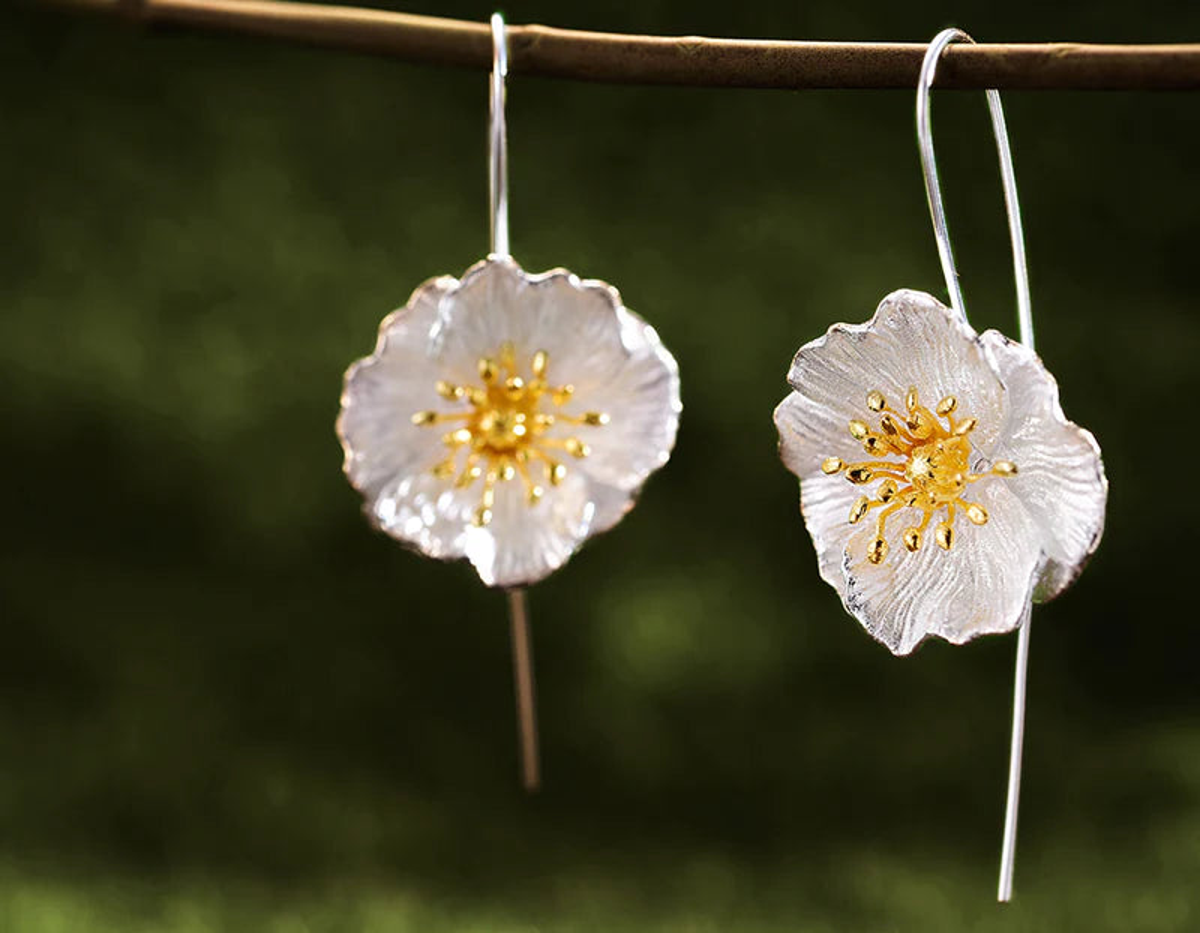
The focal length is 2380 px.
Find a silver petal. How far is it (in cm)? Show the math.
Pixel: (1047, 462)
Opposite edges: (999, 333), (1077, 573)
Size in the image = √((1077 - 999)² + (573 - 333)²) = 252 px
Real size ≈ 1.2 cm
Distance from the camera = focal length · real size / size in the image = 2380 · 1.2 / 252 = 11.3 cm
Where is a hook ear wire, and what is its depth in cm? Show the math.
Pixel: (1025, 335)
Opposite edges: (953, 29), (1007, 899)
Size in the image = √((1007 - 953)² + (899 - 29)²) = 872 px
Real size ≈ 4.4 cm
Distance from the camera = focal length · real size / size in the image = 2380 · 4.4 / 872 = 12.0 cm
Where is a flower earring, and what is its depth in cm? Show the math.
Pixel: (944, 461)
Opposite edges: (938, 35), (1004, 899)
Size in the image = √((1004 - 938)² + (899 - 35)²) = 867 px
Real size ≈ 4.4 cm
Distance from the camera = focal length · real size / size in the image = 2380 · 4.4 / 867 = 12.1 cm
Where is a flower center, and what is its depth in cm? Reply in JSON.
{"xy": [507, 429], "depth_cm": 12.3}
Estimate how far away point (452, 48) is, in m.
0.118
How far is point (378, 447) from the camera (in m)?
0.123
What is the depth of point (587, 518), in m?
0.122
